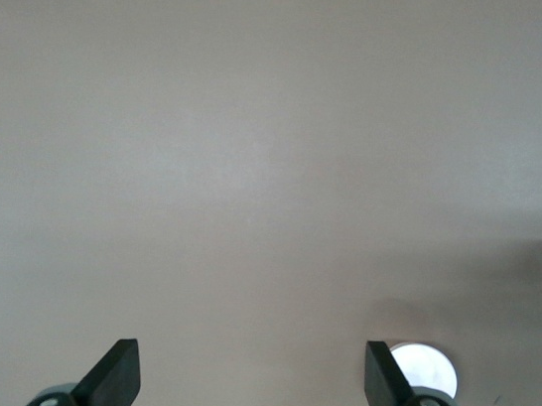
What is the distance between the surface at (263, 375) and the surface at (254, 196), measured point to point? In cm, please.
Roughly 31.0 centimeters in a straight line.
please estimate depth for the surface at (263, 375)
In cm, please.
Around 65.1 centimeters.
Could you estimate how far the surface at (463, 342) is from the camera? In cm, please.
60.0 centimeters or so.
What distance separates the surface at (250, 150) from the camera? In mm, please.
About 653 millimeters from the camera.
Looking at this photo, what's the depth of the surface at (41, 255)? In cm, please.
Its depth is about 71.6 centimeters.
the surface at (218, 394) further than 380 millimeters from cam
Yes.
